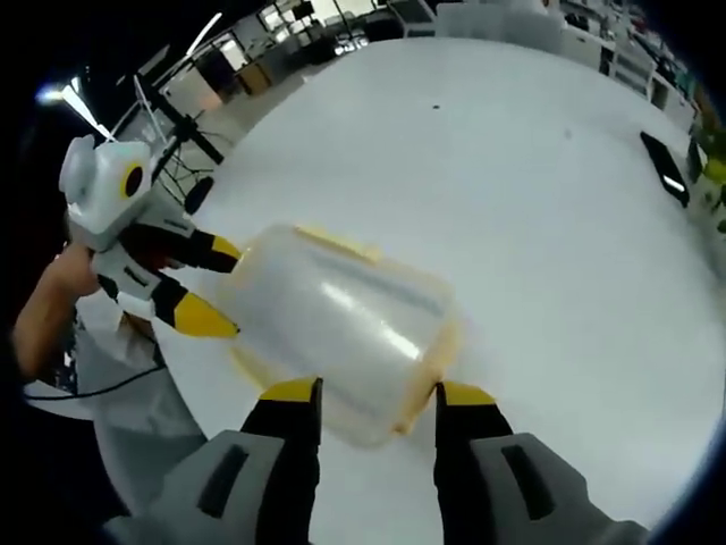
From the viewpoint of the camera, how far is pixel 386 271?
21.9cm

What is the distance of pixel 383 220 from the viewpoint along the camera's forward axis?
0.794 feet

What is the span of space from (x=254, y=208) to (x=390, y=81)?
381 millimetres

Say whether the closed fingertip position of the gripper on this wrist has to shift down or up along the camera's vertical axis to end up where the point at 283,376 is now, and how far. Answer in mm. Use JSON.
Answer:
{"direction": "down", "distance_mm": 37}

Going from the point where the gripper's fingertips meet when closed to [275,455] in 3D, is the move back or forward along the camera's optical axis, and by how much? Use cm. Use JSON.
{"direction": "back", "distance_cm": 8.0}

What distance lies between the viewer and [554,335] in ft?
0.496

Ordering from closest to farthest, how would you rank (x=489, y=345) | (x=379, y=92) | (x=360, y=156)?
(x=489, y=345), (x=360, y=156), (x=379, y=92)

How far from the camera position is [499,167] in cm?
22.4

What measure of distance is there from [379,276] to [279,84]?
494.3 centimetres

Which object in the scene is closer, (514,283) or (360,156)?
(514,283)

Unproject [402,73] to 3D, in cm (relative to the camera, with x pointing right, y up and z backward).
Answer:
(6.6, 45.4, -39.0)

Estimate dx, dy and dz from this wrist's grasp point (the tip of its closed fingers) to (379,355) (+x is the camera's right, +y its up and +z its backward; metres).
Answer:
(-0.006, -0.005, -0.050)

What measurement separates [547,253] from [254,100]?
5065mm

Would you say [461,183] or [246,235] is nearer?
[461,183]

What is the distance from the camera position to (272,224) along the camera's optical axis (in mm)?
298

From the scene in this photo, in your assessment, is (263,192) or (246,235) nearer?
(246,235)

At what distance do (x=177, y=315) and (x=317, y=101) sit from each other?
0.534 m

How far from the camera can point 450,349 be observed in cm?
17.7

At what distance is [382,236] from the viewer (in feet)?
0.772

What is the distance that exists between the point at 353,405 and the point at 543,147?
36.0 cm

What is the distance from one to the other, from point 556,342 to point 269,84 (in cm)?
538.1

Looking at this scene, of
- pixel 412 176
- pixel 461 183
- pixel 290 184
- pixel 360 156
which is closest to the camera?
pixel 461 183

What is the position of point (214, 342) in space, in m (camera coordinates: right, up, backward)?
(-0.206, -0.086, -0.258)

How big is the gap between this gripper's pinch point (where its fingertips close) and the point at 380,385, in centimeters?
4.7

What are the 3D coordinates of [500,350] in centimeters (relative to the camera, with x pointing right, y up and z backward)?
(10.1, -5.8, -16.4)

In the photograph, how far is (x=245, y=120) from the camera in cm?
277.4

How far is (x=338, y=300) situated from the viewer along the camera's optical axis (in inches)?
8.36
